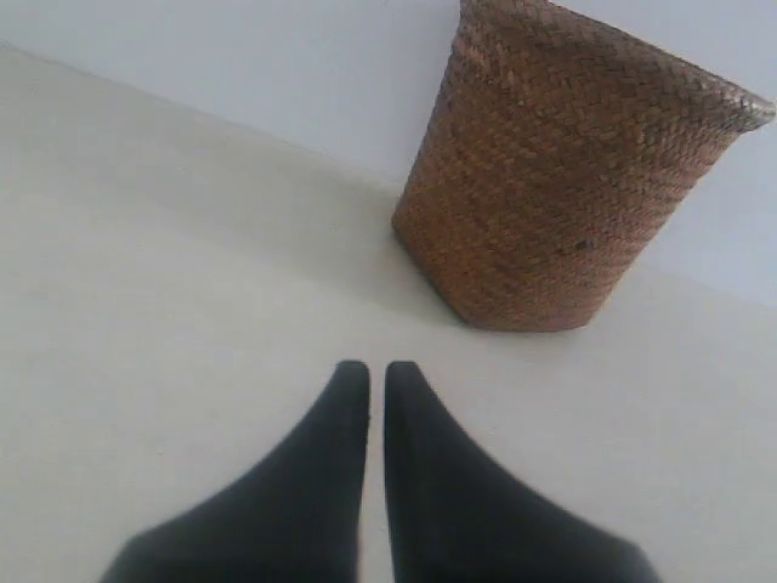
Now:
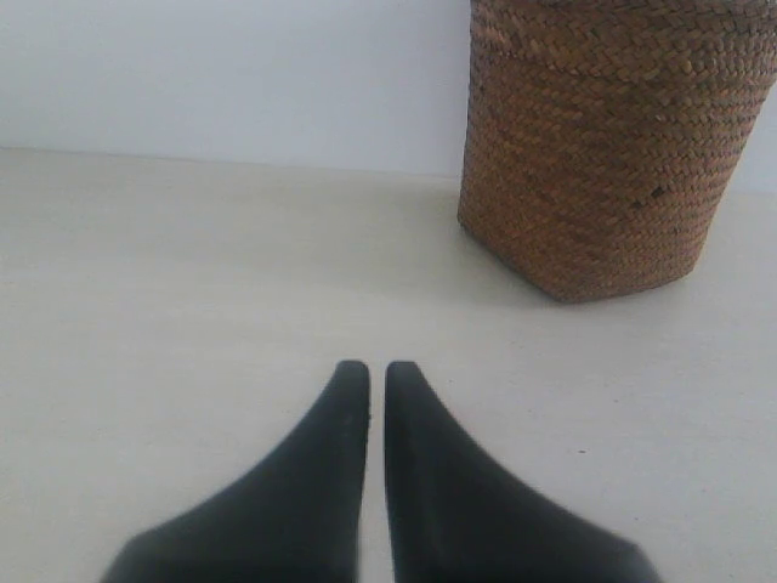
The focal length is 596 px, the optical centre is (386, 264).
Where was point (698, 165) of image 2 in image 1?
[622, 230]
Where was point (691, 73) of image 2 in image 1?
[641, 145]
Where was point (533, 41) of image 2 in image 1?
[511, 73]
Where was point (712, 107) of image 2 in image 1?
[649, 181]
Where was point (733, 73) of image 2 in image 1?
[676, 155]
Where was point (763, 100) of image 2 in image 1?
[691, 187]
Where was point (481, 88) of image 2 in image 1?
[449, 102]
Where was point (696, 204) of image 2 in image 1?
[609, 265]
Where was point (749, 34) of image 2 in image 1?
[699, 124]
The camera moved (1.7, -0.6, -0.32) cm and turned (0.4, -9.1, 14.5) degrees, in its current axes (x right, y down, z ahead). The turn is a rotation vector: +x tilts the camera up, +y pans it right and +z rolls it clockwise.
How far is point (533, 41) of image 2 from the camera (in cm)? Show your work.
Match in image 1: (511, 73)
Lens distortion: small
Without the rotation = (511, 73) rotated by (-0.4, 9.1, -14.5) degrees = (558, 32)
Parallax in x = 558 - 533 = 25 px
Pixels from centre = 558 - 386 = 172 px
Depth = (focal length * move right - pixels from centre * move ahead) / parallax = (596 * 1.7 - 172 * (-0.32)) / 25 = (1013.2 - (-55.04)) / 25 = 1068.24 / 25 = 42.7 cm
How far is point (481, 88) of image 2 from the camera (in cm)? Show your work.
Match in image 1: (449, 102)
Lens distortion: small
Without the rotation = (449, 102) rotated by (-0.4, 9.1, -14.5) degrees = (502, 80)
Parallax in x = 502 - 481 = 21 px
Pixels from centre = 502 - 386 = 116 px
Depth = (focal length * move right - pixels from centre * move ahead) / parallax = (596 * 1.7 - 116 * (-0.32)) / 21 = (1013.2 - (-37.12)) / 21 = 1050.32 / 21 = 50.0 cm
